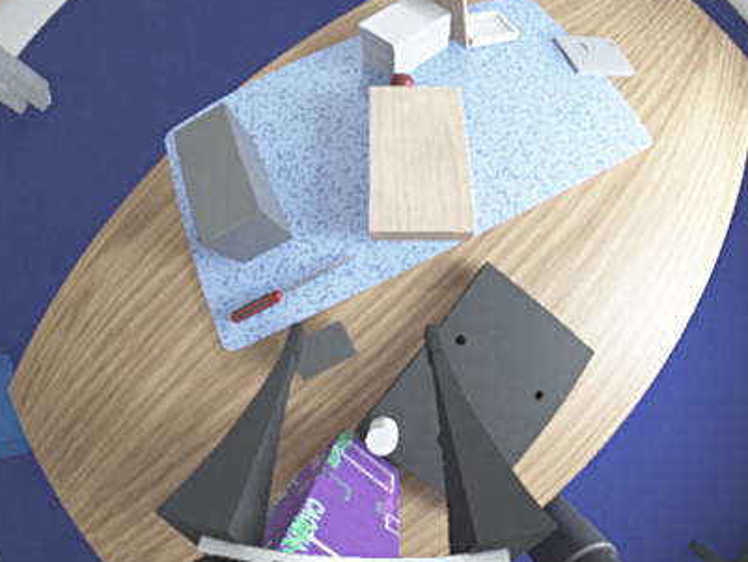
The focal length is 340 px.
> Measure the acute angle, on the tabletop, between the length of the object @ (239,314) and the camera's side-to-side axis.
27 deg
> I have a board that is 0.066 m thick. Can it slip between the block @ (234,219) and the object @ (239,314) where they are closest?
No
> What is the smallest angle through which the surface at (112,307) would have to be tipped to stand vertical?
90 deg
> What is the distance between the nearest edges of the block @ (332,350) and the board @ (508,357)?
0.041 m
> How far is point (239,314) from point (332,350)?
0.096 m
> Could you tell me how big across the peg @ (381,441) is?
0.023 m
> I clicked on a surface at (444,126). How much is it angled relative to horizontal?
0 deg
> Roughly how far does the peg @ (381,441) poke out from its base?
0.031 m
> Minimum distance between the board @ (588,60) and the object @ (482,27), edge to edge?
0.057 m
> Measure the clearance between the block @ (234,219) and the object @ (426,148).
0.075 m
